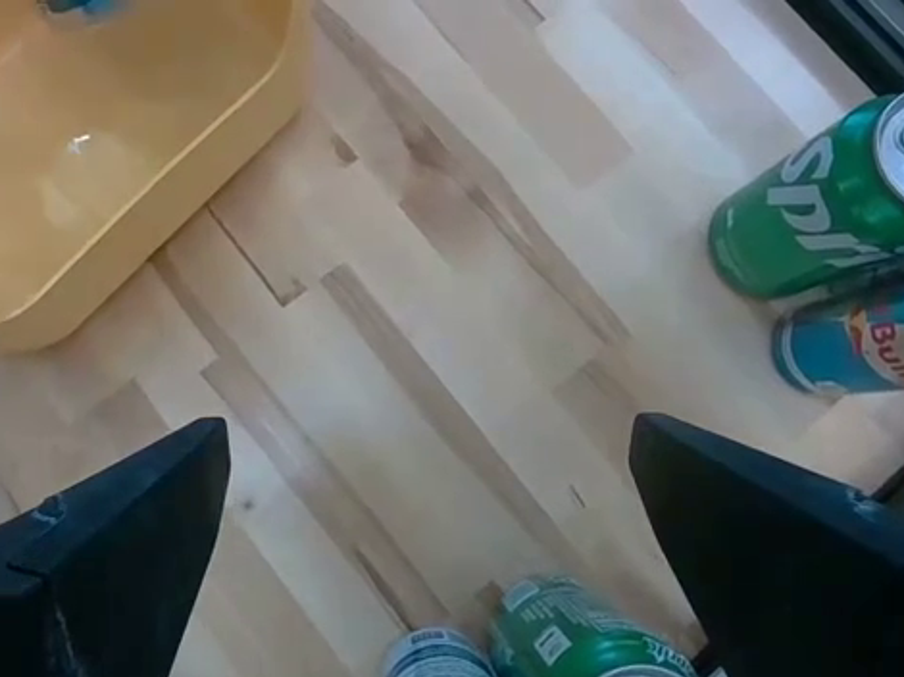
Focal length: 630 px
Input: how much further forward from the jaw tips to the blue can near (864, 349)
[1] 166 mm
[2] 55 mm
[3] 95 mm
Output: 1
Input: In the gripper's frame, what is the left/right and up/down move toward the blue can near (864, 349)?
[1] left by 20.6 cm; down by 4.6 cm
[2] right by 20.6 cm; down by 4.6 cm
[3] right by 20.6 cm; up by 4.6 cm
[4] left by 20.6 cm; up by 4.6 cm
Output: 2
